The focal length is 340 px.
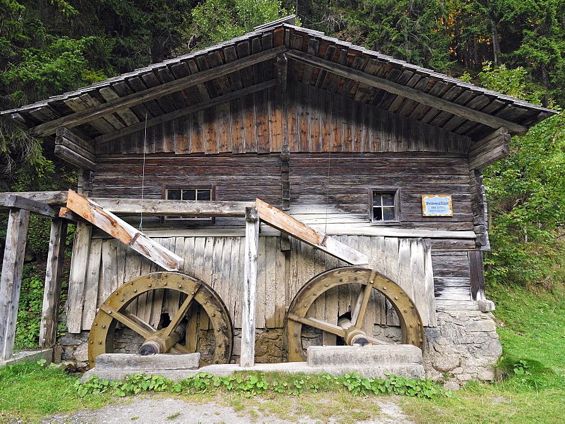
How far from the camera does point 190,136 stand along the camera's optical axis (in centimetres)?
631

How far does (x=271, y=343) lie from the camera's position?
5.73 m

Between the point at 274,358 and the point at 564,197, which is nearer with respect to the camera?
the point at 274,358

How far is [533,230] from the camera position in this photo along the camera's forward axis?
10.9 meters

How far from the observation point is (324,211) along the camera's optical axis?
6.23 meters

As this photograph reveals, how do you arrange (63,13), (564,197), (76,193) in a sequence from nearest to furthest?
(76,193)
(63,13)
(564,197)

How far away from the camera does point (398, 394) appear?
4.36 metres

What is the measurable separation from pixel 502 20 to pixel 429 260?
1484 centimetres

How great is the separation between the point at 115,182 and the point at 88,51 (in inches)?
212

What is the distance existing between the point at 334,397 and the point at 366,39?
15.8 meters

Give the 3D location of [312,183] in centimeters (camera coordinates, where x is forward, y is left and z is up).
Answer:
(631, -57, 53)

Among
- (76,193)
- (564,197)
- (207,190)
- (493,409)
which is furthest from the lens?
(564,197)

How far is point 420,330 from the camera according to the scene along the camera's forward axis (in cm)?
551

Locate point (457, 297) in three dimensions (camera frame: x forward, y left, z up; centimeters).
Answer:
(608, -317, -154)

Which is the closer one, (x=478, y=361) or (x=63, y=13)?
(x=478, y=361)

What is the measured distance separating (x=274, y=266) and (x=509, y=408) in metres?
3.82

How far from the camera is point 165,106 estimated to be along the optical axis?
620cm

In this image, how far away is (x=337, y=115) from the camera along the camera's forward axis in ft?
21.1

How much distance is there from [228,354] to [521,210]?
34.2ft

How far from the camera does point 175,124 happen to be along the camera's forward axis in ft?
20.8

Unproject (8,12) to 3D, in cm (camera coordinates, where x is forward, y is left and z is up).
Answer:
(771, 630, 457)

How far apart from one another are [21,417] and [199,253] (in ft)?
10.0

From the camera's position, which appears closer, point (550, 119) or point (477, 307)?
point (477, 307)
